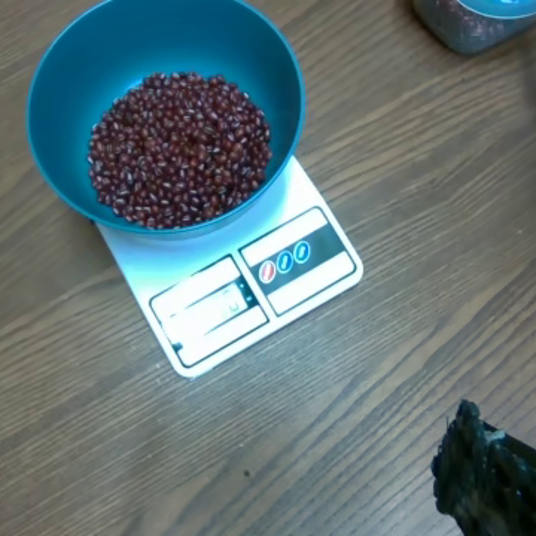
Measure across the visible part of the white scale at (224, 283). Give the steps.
Real size ≈ 15.2 cm
Edge pixels: (140, 305), (327, 205)
Size in the image = √((327 - 140)² + (305 - 205)²) = 212 px
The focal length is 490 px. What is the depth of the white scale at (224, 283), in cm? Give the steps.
Distance = focal length · real size / size in the image = 490 · 15.2 / 212 = 35.1 cm
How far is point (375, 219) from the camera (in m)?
0.37
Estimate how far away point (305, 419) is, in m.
0.33
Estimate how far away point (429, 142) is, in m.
0.38
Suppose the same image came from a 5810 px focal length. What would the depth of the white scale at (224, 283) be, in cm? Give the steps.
Distance = focal length · real size / size in the image = 5810 · 15.2 / 212 = 416.6 cm
